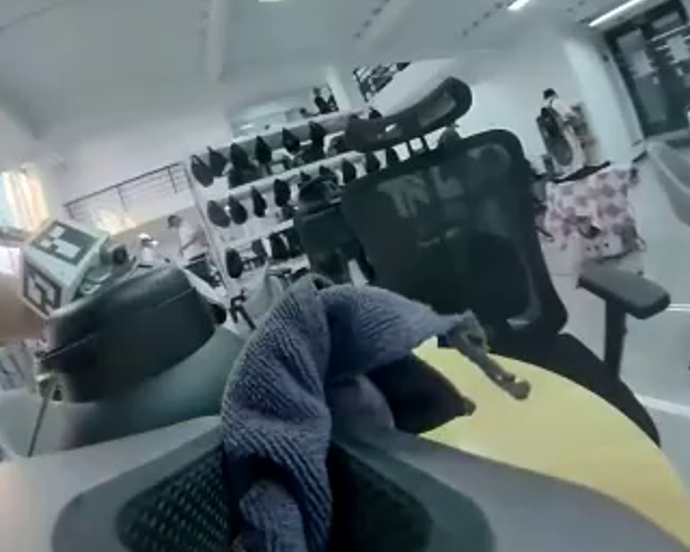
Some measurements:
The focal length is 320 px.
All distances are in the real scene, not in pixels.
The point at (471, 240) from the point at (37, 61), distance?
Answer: ~315 cm.
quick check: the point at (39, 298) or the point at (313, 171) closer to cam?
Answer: The point at (39, 298).
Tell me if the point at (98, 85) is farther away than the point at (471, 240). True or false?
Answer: True.
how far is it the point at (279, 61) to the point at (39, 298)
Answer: ~396 cm.
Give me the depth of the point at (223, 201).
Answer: ~256 cm.
